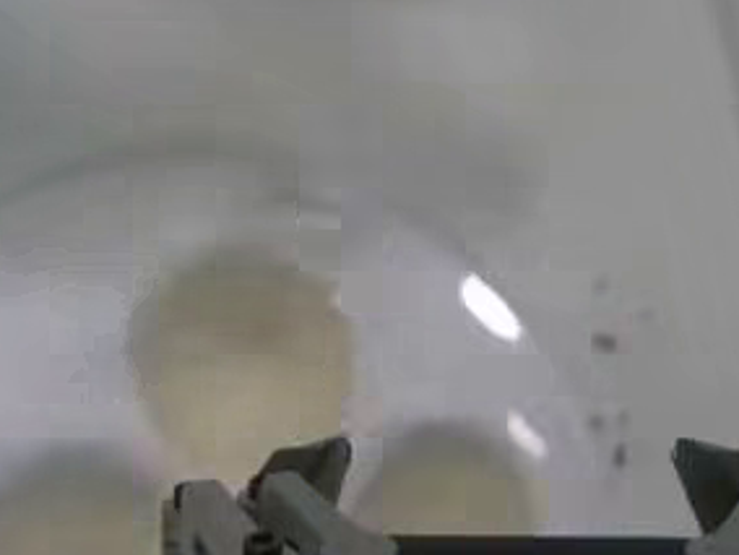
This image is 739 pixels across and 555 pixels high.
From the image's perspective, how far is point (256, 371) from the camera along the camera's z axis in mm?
348

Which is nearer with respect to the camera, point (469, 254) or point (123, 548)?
point (123, 548)

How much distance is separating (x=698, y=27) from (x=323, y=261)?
0.884ft

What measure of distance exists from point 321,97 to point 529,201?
0.110 metres

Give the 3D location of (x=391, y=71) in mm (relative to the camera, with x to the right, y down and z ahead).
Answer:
(11, -96, 396)

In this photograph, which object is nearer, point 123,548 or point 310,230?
point 123,548

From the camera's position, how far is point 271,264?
0.357 meters

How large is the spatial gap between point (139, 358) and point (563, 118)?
234 millimetres

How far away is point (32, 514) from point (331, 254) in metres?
0.146

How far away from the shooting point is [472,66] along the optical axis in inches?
16.20

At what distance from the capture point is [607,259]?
0.416 metres

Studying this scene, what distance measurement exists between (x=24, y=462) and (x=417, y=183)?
0.623 ft

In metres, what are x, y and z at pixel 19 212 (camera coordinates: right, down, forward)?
(-0.127, -0.024, 0.329)

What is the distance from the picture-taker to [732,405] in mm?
423

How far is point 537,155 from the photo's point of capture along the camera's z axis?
0.415m

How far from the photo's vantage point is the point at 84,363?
32.7 centimetres

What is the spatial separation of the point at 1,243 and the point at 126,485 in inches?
3.87

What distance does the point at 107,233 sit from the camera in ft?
1.107

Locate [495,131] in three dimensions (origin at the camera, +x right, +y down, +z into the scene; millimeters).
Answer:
(62, -71, 409)

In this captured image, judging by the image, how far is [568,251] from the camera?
408 mm

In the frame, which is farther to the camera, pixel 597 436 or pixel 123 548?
pixel 597 436
